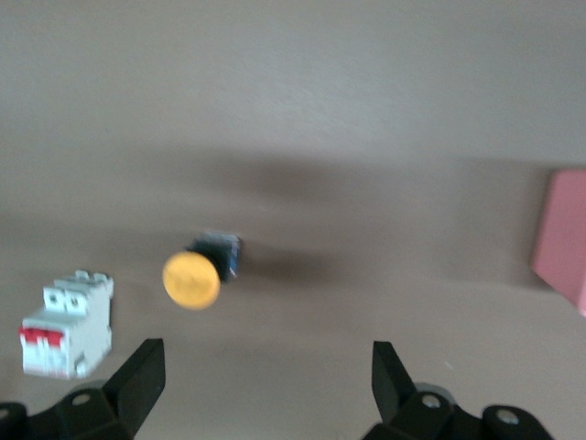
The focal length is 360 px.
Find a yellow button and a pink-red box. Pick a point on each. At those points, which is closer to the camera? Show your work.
Yellow button: pixel (191, 280), depth: about 24.3 cm
Pink-red box: pixel (564, 237), depth: about 28.1 cm
Depths: 24.3 < 28.1
Closer: yellow button
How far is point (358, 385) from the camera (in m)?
0.351
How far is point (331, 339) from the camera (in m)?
0.340
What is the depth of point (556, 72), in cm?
28.4
